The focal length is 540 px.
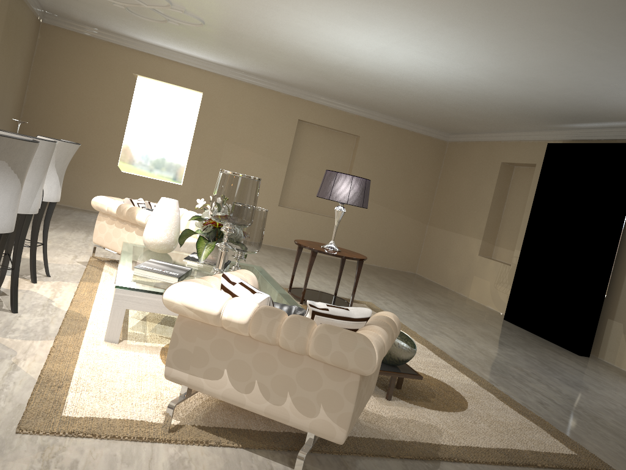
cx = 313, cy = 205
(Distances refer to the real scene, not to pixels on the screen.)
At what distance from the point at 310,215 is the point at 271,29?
3.68 metres

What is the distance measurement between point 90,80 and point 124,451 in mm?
6330

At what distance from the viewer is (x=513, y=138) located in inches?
288

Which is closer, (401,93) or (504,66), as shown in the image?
(504,66)

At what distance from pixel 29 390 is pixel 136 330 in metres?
0.93

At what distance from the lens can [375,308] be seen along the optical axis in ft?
17.1

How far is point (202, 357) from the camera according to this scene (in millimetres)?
2051

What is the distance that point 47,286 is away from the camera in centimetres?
349

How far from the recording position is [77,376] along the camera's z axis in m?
2.27

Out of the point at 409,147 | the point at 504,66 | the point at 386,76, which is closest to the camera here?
the point at 504,66

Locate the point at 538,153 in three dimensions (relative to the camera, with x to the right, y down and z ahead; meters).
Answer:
(2.85, -0.66, 6.85)

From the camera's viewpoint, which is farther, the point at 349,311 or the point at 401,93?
the point at 401,93

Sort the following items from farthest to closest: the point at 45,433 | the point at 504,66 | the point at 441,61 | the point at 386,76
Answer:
the point at 386,76
the point at 441,61
the point at 504,66
the point at 45,433

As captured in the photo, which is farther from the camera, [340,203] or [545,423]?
[340,203]

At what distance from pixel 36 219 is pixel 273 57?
11.9ft

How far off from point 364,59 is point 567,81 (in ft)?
6.20

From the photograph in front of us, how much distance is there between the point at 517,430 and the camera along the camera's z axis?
2.86 meters

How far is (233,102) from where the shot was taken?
7773mm

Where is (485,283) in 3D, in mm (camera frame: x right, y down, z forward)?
(2318, 1046, 7292)

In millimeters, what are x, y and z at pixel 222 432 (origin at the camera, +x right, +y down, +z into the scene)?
(-350, 876, 2090)

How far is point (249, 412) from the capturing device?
2318mm

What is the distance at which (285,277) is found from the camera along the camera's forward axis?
228 inches

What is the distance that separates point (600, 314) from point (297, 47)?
4.13 metres
